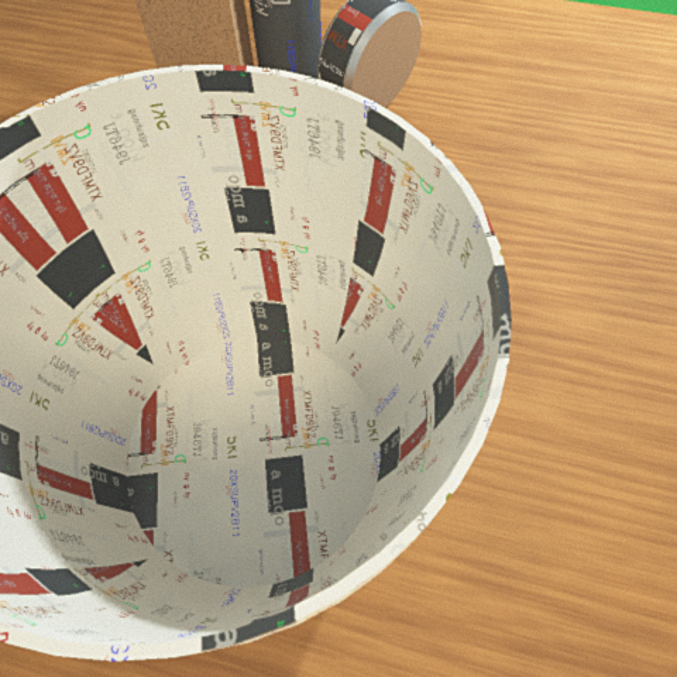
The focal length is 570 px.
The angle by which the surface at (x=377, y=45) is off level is 90°.
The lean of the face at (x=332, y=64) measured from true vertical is 18°.
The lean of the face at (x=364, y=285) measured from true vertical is 10°.
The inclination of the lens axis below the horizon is 62°.
